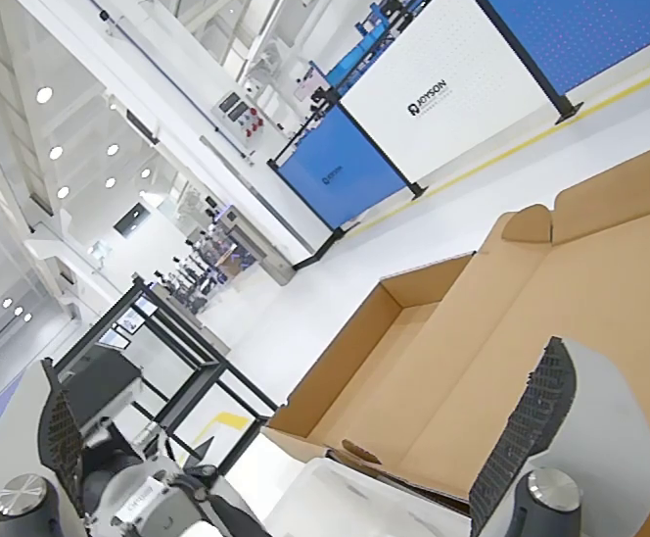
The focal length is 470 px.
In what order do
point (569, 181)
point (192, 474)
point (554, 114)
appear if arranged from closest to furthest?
point (192, 474) → point (569, 181) → point (554, 114)

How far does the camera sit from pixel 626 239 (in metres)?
0.437

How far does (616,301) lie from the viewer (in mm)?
381

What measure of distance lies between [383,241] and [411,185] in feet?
1.900

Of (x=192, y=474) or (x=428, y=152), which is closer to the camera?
(x=192, y=474)

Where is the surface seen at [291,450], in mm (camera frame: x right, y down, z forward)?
(-51, 254, 612)

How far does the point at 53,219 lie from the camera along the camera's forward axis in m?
5.531

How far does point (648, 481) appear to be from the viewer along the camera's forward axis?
3.12 inches

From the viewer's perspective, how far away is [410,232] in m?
3.529

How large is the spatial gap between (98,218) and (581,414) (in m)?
6.250

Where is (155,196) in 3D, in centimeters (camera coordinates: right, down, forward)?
(-209.8, -79.4, 581.7)

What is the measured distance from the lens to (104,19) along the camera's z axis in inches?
150.16

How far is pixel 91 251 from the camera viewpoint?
17.943 ft

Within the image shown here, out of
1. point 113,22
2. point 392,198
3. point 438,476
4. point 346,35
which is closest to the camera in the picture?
point 438,476

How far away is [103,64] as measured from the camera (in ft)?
12.577

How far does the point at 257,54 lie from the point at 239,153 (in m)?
1.840

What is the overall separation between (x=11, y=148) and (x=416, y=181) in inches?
167.51

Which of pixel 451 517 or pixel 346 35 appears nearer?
pixel 451 517

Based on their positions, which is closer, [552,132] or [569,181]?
[569,181]

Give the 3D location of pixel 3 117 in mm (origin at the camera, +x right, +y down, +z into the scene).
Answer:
(-3264, -1502, 4829)

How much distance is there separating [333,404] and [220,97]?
399.7cm

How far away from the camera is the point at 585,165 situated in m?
2.349

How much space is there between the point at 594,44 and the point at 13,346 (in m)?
6.211
